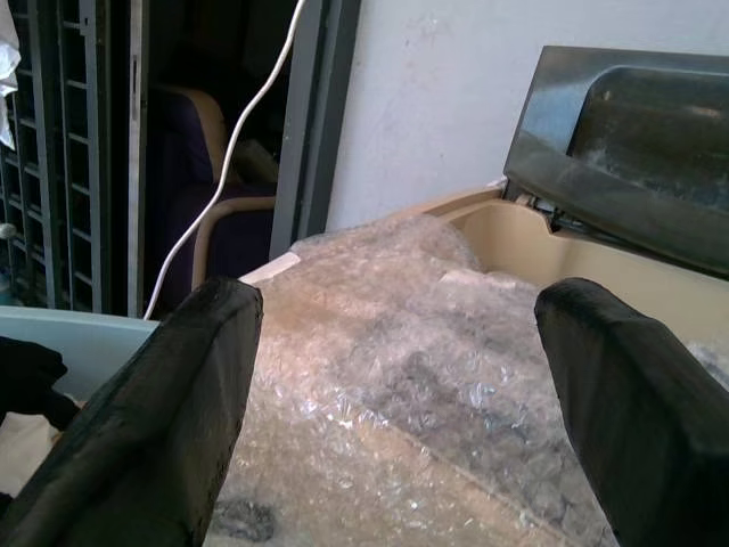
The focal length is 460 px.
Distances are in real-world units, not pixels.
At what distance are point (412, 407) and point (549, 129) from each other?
1.293 ft

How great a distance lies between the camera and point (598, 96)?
43.5 centimetres

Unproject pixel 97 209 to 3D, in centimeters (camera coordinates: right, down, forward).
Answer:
(-75.4, -16.4, 133.2)

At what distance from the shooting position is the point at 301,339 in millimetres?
195

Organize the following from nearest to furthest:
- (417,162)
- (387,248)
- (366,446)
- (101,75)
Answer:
(366,446) → (387,248) → (417,162) → (101,75)

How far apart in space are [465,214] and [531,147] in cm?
14.5

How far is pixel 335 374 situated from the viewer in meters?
0.18

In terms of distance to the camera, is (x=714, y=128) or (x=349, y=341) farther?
(x=714, y=128)

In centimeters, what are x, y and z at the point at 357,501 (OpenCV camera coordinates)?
(-0.1, 8.1, 16.0)

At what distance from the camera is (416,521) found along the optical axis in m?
0.15

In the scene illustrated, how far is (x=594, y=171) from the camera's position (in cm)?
44.4

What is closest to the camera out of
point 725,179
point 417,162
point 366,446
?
point 366,446

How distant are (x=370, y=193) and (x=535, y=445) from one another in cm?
68.0

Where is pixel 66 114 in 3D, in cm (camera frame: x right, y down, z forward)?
(-81.1, -41.9, 128.5)

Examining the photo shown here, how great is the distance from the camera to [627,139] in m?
0.42

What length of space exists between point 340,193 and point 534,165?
0.42 meters

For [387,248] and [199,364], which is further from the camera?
[387,248]

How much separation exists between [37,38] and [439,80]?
1120 millimetres

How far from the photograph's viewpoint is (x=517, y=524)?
0.14m

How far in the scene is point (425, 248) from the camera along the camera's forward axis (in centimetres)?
26.6

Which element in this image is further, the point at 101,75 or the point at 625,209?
the point at 101,75

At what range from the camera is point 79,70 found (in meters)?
1.26

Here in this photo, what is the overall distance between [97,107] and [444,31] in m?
1.02
